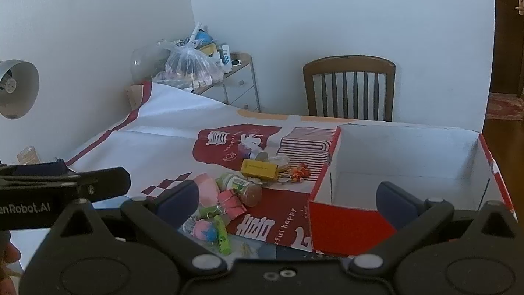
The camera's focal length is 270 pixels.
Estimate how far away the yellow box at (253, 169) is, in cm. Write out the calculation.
Actual span ≈ 7.5 cm
Endpoints: (241, 167), (277, 173)
Span in the image = sqrt((277 - 241)^2 + (173 - 167)^2) = 36 px
Depth = focal length * actual span / span in the image = 270 * 7.5 / 36 = 56.2 cm
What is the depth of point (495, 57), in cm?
219.2
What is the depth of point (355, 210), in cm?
31.3
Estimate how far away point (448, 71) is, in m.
1.16
